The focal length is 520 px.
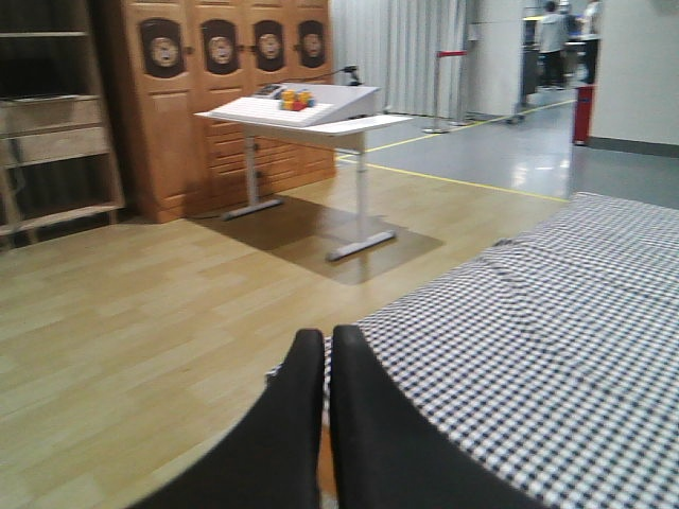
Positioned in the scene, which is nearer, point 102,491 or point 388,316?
point 388,316

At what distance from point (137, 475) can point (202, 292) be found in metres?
1.07

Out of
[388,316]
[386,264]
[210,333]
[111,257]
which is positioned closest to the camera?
[388,316]

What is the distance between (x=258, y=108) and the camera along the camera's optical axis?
2873mm

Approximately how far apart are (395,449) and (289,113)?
2.68m

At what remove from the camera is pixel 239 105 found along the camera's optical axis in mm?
3038

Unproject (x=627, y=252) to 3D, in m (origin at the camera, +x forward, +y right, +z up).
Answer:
(1.388, 0.781, -0.050)

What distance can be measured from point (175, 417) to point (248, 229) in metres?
1.70

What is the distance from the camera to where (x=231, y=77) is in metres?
3.45

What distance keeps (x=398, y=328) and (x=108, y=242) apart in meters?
2.43

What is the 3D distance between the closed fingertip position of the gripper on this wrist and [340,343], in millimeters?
14

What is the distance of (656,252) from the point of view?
1.38 metres

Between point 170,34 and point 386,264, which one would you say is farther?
point 170,34

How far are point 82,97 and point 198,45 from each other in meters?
0.75

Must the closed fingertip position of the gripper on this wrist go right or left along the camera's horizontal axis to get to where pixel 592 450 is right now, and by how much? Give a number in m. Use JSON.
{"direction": "right", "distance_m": 0.358}

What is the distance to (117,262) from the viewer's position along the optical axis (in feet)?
8.99

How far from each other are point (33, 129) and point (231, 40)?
1300 millimetres

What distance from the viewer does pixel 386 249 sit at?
2782 mm

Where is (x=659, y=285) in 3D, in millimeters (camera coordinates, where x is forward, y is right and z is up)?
(1202, 748, -118)

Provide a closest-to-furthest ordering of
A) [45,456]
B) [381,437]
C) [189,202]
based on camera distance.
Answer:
[381,437], [45,456], [189,202]

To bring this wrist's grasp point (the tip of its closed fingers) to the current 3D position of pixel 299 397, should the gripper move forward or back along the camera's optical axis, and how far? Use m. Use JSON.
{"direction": "back", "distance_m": 0.034}

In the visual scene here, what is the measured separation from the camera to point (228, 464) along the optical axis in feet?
0.22

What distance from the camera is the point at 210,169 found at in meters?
3.50

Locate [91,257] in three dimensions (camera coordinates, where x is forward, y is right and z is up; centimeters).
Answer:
(283.4, -126.7, -12.6)

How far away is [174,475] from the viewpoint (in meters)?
1.36

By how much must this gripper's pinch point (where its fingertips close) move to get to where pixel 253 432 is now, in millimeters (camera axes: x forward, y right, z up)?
(-44, -11, 2)

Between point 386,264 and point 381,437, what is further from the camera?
point 386,264
